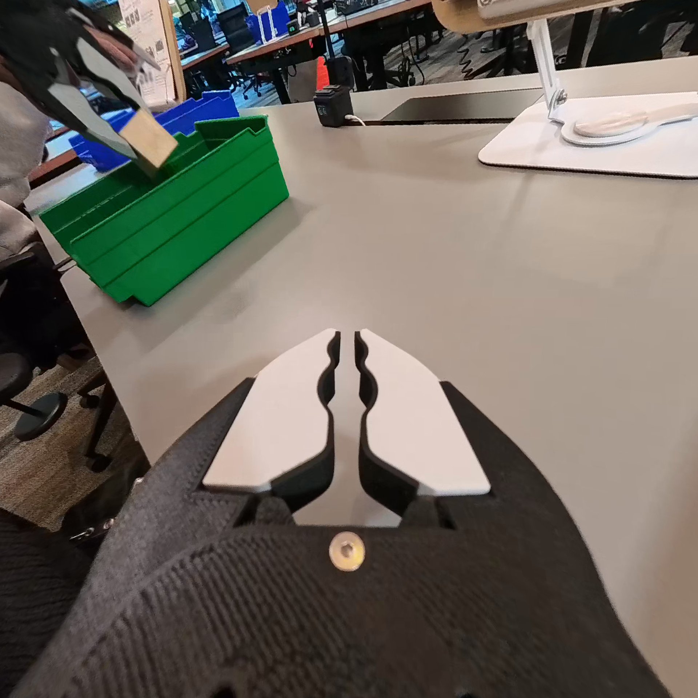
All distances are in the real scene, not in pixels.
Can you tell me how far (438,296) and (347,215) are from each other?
194 mm

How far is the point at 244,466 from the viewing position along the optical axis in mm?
68

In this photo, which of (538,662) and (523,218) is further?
(523,218)

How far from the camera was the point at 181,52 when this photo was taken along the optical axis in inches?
145.58

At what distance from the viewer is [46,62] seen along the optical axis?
315mm

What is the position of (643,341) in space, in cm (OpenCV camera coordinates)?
(18.4, -0.4, 18.3)

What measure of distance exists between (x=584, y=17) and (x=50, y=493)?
3.00 meters

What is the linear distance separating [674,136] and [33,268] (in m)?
1.17

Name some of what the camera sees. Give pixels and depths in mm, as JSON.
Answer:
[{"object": "green bin", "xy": [180, 227], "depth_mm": 358}, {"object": "table", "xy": [453, 244], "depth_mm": 287}]

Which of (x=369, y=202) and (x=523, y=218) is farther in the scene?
(x=369, y=202)

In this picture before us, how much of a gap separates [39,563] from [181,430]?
14.7 cm

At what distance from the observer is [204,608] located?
4.4 centimetres

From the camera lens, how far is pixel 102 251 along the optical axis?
31.2 centimetres

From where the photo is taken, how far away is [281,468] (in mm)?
68

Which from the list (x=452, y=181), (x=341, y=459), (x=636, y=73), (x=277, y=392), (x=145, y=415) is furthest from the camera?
(x=636, y=73)

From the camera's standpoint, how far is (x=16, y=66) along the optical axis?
0.30m

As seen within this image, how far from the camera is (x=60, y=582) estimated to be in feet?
0.75

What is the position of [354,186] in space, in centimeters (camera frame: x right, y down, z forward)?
(0.8, -23.3, 42.1)
